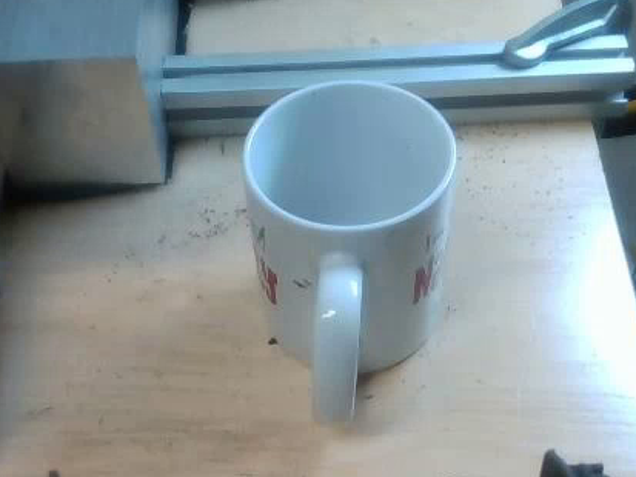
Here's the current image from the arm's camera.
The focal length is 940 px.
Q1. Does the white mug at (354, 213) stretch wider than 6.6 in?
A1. nope

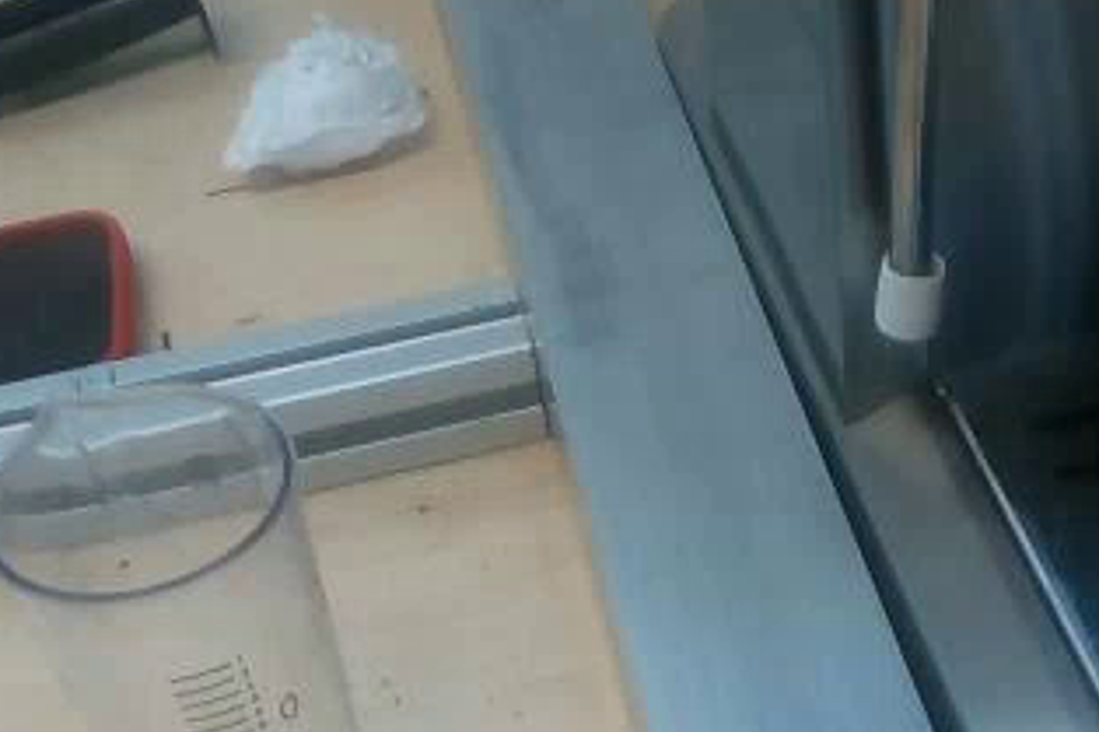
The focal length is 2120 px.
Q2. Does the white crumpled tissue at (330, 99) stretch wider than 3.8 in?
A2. nope

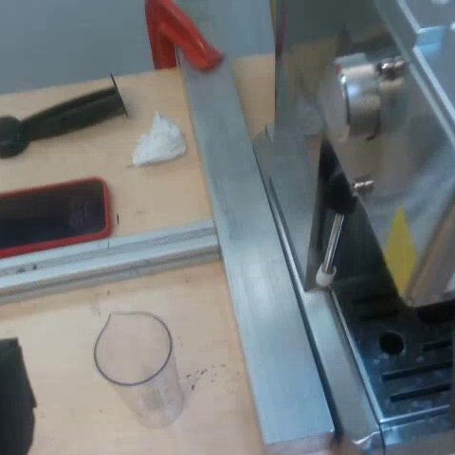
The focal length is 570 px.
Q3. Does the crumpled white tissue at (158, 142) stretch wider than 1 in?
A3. yep

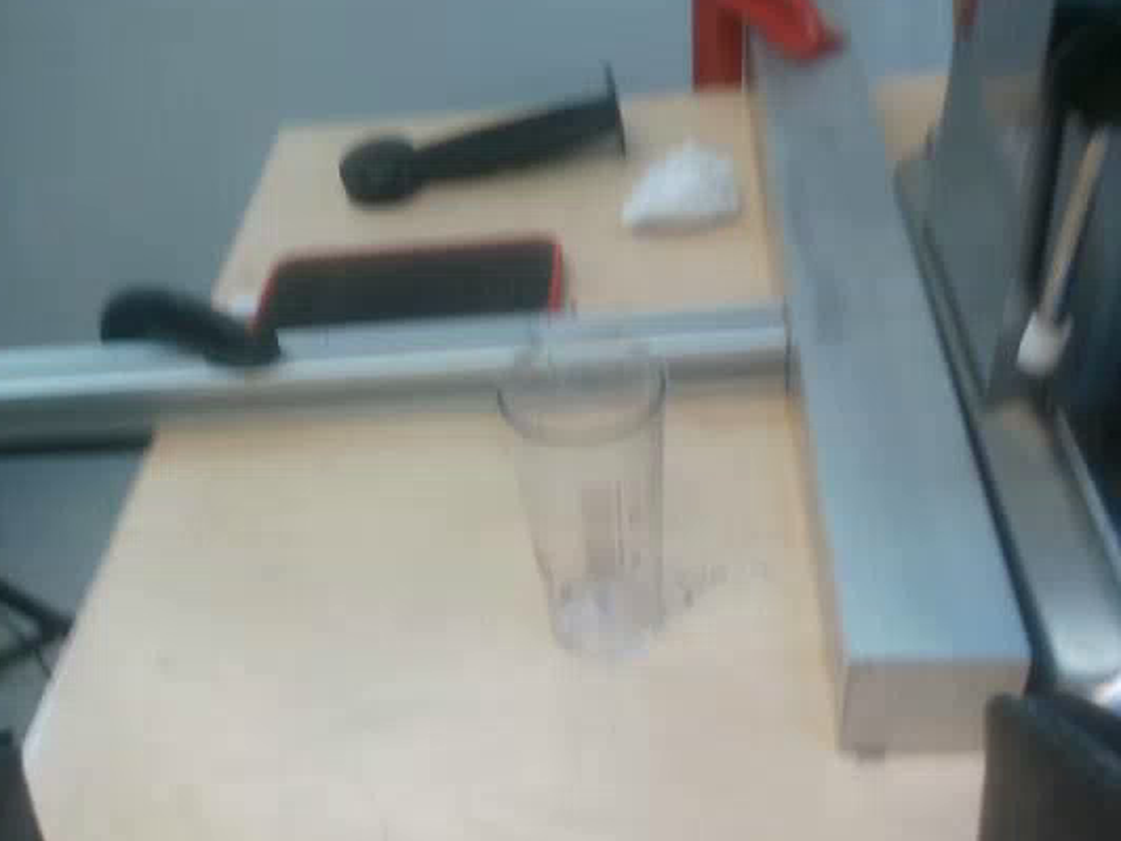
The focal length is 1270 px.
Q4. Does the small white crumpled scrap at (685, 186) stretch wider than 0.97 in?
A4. yep

